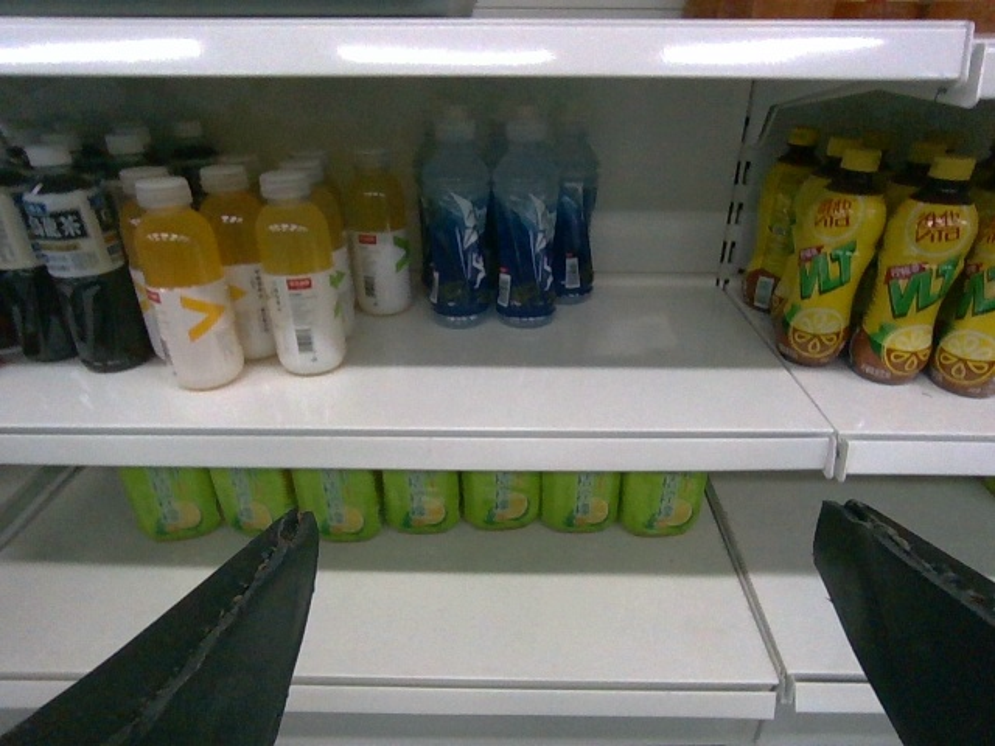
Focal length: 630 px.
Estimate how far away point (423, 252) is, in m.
0.717
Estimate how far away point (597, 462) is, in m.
0.523
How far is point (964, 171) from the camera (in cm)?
50.4
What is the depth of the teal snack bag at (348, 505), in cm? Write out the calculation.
Actual size: about 9.4 cm
Opposite edges: (299, 505), (380, 505)
Size in the image = 380 - 299 = 81 px
Distance from the camera = focal length * actual size / size in the image = 630 * 9.4 / 81 = 73.1 cm
